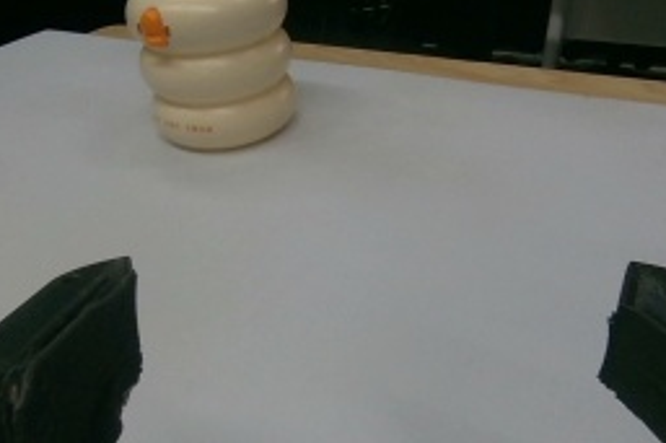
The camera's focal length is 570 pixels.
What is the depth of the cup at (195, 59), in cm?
36.5
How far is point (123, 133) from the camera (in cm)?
41.7
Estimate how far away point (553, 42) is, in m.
1.575
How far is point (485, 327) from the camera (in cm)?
23.5
